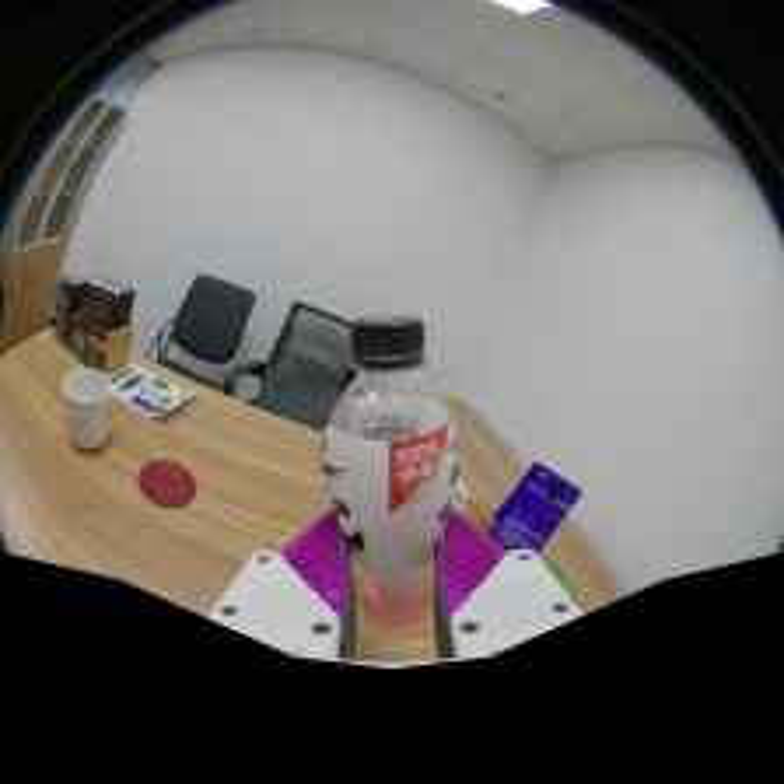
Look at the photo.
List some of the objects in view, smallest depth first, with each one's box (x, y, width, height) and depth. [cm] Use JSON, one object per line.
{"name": "red round coaster", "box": [140, 462, 56, 46], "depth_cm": 31.4}
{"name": "blue package", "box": [490, 462, 91, 91], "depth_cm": 48.9}
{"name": "black office chair", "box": [224, 301, 133, 129], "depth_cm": 115.8}
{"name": "black office chair", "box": [147, 273, 109, 115], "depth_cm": 125.8}

